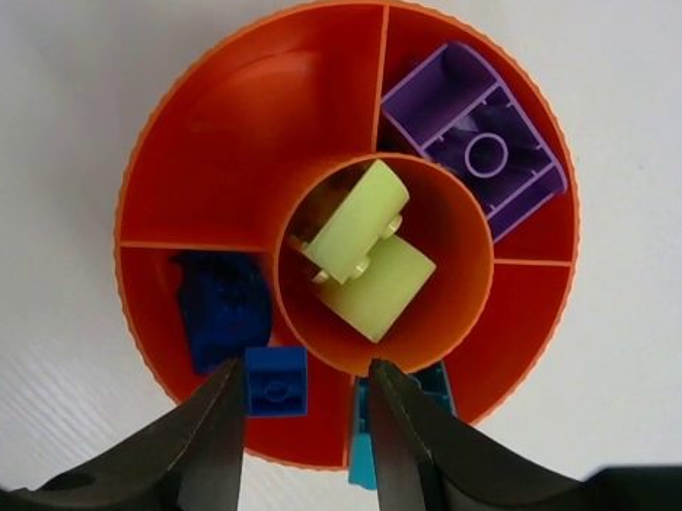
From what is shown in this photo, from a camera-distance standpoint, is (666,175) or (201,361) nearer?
(201,361)

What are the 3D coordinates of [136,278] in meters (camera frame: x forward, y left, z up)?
(0.177, 0.064, -0.007)

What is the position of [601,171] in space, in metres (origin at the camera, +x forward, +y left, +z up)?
(0.298, -0.132, 0.043)

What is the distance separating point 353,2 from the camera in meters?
0.164

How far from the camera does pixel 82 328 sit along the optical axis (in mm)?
253

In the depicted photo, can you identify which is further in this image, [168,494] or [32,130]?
[32,130]

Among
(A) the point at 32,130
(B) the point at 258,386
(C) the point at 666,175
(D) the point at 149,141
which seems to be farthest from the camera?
(C) the point at 666,175

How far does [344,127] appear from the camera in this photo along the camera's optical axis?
0.657 feet

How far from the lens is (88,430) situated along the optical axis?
0.858ft

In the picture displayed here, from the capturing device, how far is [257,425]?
196 millimetres

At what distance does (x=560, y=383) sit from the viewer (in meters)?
0.316

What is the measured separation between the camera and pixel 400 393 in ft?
0.371

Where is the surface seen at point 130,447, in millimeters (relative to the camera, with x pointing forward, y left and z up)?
(86, 33, -30)

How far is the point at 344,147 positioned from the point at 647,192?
0.193 m

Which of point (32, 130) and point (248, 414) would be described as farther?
point (32, 130)

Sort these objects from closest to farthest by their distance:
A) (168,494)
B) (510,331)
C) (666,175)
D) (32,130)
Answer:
(168,494), (510,331), (32,130), (666,175)

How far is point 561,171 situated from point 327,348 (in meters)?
0.090

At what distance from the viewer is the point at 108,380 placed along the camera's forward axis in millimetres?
260

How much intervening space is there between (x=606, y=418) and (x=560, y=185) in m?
0.201

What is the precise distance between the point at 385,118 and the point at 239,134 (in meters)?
0.085

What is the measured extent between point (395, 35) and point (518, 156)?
0.176 feet

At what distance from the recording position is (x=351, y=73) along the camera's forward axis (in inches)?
7.60

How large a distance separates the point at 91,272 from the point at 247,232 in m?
0.096
